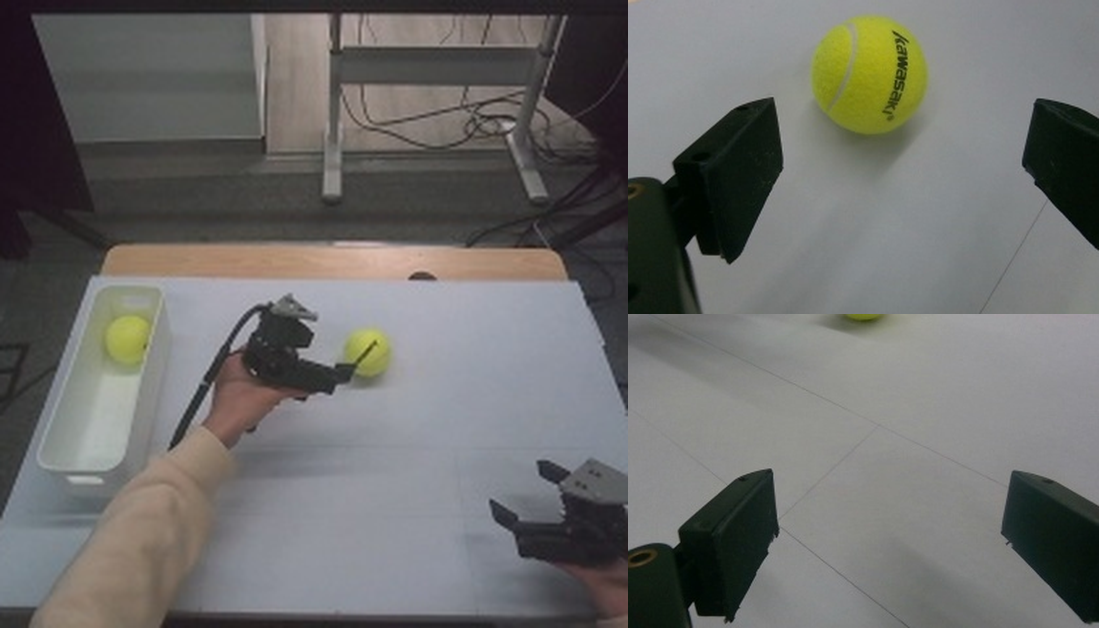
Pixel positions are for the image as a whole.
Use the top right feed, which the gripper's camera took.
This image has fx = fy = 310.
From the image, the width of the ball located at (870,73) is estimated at 6.1 centimeters.
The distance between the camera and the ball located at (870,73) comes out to 14.9 centimeters.
